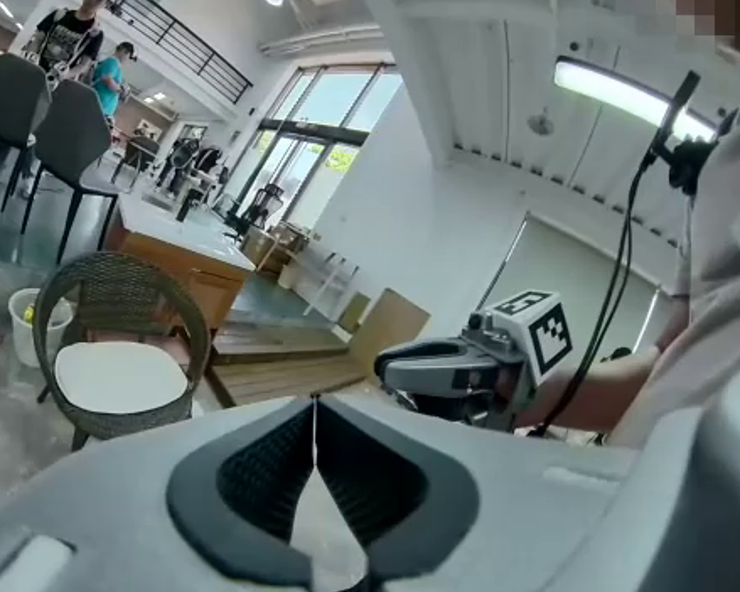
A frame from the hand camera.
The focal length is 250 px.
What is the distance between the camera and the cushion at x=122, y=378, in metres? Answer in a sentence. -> The z-distance from the camera to the cushion at x=122, y=378 is 0.520 metres.
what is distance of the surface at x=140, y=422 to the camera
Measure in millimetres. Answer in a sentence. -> The surface at x=140, y=422 has a depth from the camera of 467 millimetres.
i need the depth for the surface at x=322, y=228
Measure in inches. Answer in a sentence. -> The estimated depth of the surface at x=322, y=228 from the camera is 142.1 inches.
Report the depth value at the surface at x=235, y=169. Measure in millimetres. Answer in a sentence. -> Looking through the camera, the surface at x=235, y=169 is about 5301 millimetres away.
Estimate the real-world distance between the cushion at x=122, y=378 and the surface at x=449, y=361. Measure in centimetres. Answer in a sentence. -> Going straight from the cushion at x=122, y=378 to the surface at x=449, y=361 covers 85.5 centimetres.
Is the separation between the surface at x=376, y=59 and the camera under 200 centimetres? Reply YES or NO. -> NO
